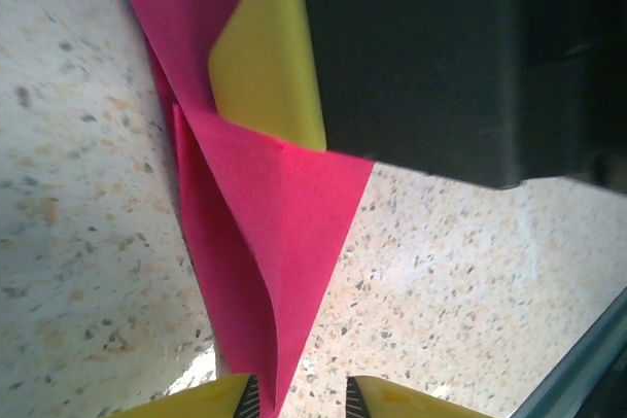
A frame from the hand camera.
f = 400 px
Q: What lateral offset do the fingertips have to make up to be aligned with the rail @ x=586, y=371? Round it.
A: right 23 centimeters
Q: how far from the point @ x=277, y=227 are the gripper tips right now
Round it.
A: 5 centimeters
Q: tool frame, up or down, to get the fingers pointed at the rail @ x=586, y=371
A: down
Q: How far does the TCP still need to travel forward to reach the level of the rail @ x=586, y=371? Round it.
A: 17 centimeters
